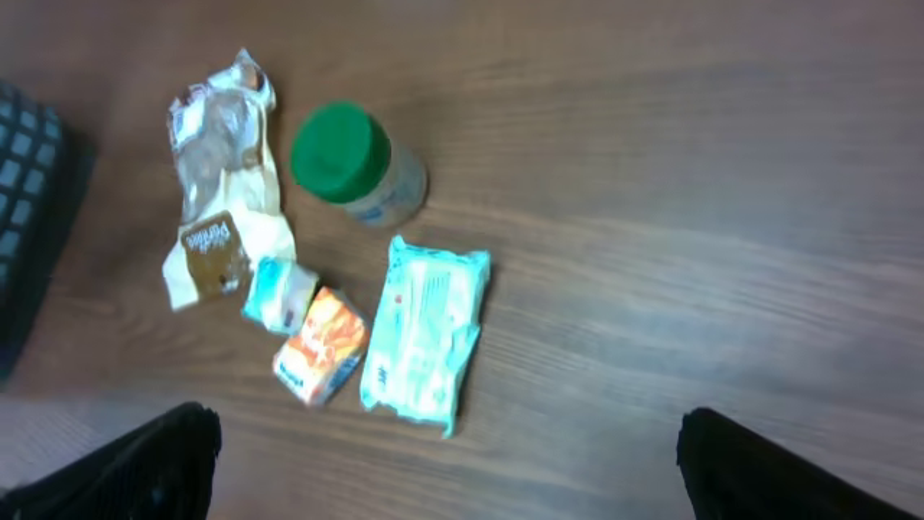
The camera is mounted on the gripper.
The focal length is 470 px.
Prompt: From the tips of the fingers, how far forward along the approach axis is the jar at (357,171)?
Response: 21.9cm ahead.

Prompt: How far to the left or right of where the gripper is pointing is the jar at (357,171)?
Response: Approximately 6.5cm left.

